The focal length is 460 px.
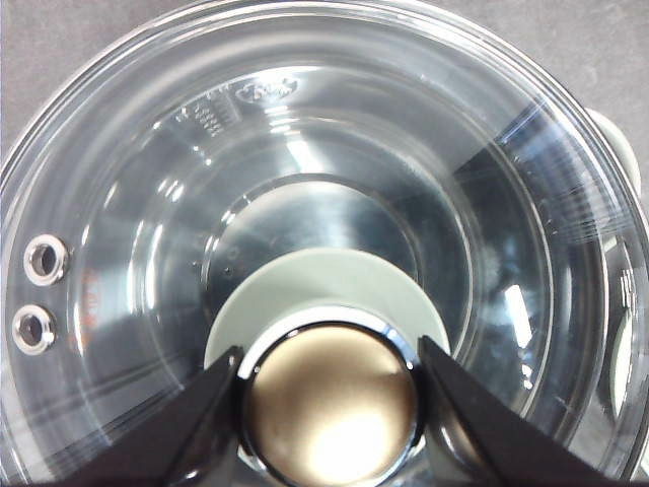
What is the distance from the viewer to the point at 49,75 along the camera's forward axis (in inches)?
12.27

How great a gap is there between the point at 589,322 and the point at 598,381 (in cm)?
2.3

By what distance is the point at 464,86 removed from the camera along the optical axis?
0.179 metres

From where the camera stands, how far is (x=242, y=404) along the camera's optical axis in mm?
95

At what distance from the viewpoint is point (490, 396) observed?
84 mm

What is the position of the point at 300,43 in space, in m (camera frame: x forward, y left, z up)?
(0.172, 0.014, 0.074)

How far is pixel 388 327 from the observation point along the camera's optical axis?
3.86 inches

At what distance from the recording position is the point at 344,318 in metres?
0.097

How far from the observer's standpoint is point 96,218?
0.603 ft

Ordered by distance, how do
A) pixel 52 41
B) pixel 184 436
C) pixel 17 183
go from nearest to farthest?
pixel 184 436
pixel 17 183
pixel 52 41

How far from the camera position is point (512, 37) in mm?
329

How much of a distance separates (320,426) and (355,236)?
0.195 meters

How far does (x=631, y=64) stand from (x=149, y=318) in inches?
14.37

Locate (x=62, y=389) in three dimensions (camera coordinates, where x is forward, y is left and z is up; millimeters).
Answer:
(172, 102, -54)

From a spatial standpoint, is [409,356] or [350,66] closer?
[409,356]

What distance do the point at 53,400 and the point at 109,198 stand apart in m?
0.078

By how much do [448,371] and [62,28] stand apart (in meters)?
0.348

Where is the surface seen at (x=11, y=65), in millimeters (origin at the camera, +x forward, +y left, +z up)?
(310, 220, 120)

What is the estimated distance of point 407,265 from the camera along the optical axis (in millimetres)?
288

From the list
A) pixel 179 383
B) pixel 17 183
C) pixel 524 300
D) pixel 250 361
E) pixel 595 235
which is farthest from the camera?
pixel 179 383

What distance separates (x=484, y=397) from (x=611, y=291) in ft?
0.390

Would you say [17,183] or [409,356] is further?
[17,183]

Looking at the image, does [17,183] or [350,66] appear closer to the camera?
[17,183]
